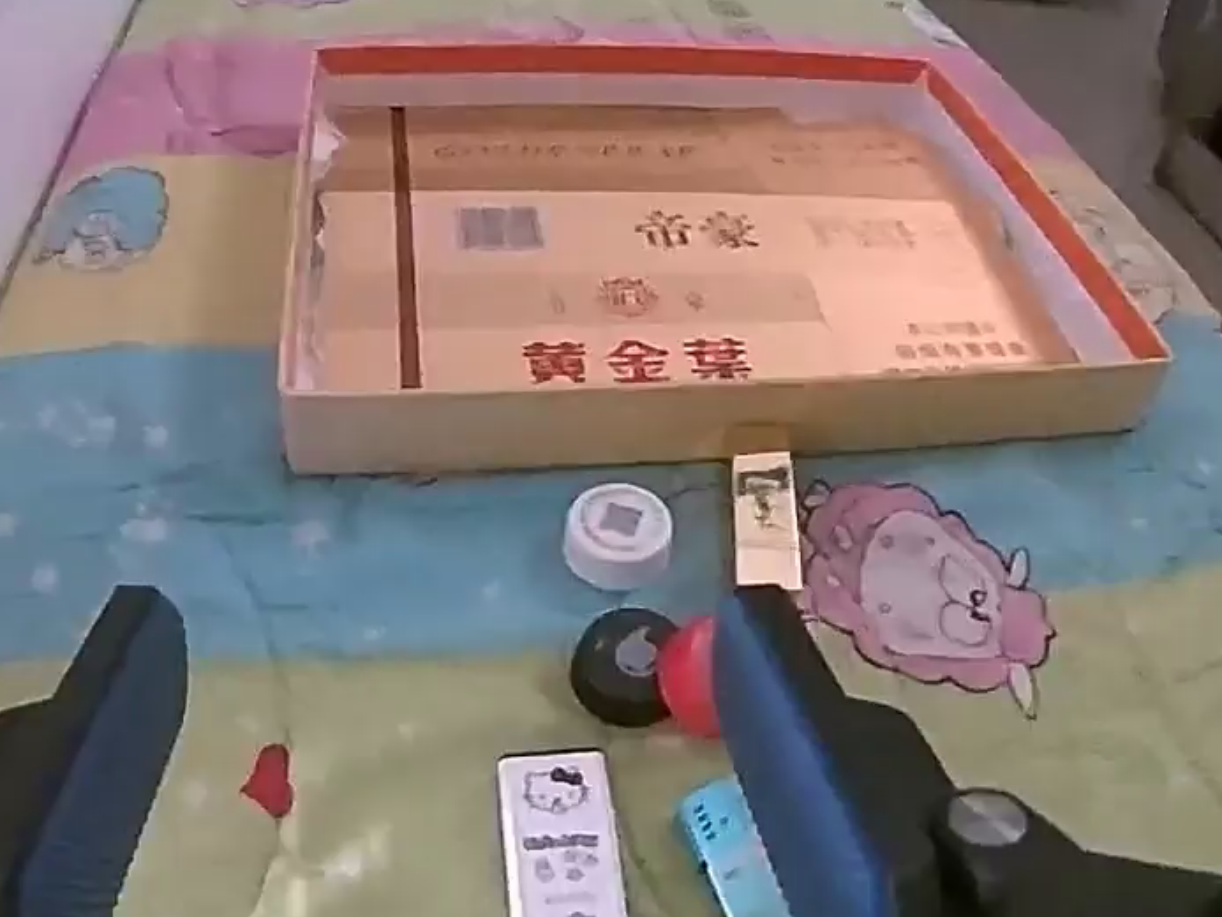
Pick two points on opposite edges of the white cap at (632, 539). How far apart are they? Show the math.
Actual size ≈ 3.0 cm
Opposite edges: (565, 528), (673, 546)
Size in the image = sqrt((673 - 565)^2 + (546 - 528)^2) = 109 px
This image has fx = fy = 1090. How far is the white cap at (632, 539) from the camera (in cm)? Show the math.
Distance from the camera = focal length * actual size / size in the image = 1090 * 3.0 / 109 = 30.0 cm
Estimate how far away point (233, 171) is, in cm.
44.6
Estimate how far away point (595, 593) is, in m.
0.284
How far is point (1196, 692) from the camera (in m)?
0.246
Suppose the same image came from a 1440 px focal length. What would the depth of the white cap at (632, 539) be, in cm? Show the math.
Distance from the camera = focal length * actual size / size in the image = 1440 * 3.0 / 109 = 39.6 cm
